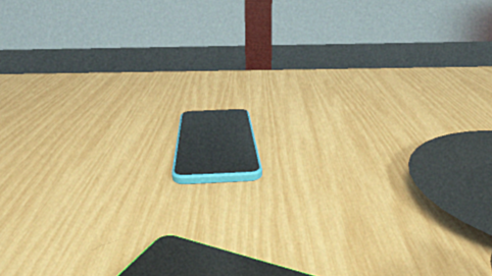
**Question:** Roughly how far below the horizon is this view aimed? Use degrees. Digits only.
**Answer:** 24

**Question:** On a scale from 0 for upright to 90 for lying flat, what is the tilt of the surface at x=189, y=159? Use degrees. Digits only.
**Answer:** 90

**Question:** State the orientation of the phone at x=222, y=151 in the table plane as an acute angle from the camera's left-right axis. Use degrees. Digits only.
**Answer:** 86

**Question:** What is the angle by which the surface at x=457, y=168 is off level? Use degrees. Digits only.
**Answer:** 23

